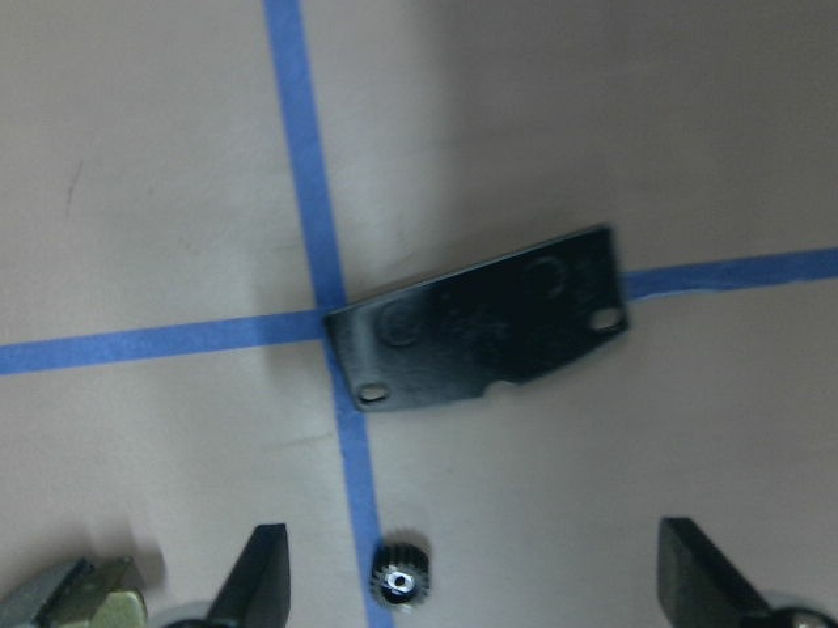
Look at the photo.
**Report the horizontal and vertical correction that brings the gripper in line with the small black bearing gear.**
Left 21 mm, then down 43 mm

**Tell me how much farther the gripper must advance to line up with the small black bearing gear.**
About 50 mm

